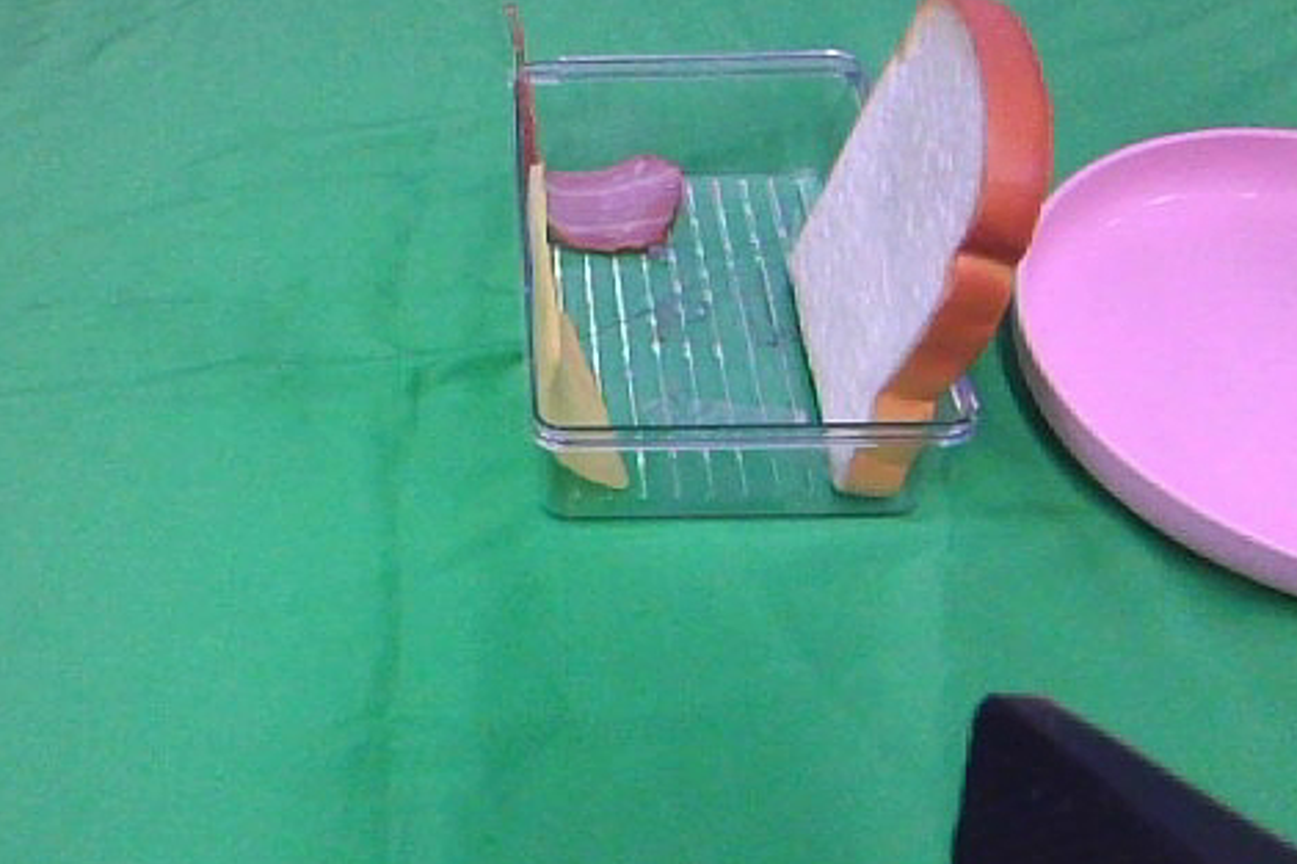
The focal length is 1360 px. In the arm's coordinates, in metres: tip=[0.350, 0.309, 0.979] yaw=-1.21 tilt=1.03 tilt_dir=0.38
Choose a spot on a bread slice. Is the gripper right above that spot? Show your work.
Bread slice: at (920, 224)
Where the gripper would land: below the picture
Error right in the picture: about 0.135 m
Error up in the picture: about 0.245 m
Picture right, in the arm's axes = (cos(yaw), sin(yaw)) = (cos(-1.21), sin(-1.21)) = (0.353, -0.936)
Picture up, in the arm's axes = (-sin(yaw), cos(yaw)) = (0.936, 0.353)
Move = error right * picture right + error up * picture up = 0.135 * (0.353, -0.936) + 0.245 * (0.936, 0.353) = (0.277, -0.040) m
New position = tip + move = (0.350, 0.309) + (0.277, -0.040) = (0.627, 0.269) m
Distance to move = sqrt(0.277^2 + (-0.040)^2) = 0.280 m
Lined up (within 0.02 m)? 0.280 >= 0.02, so no
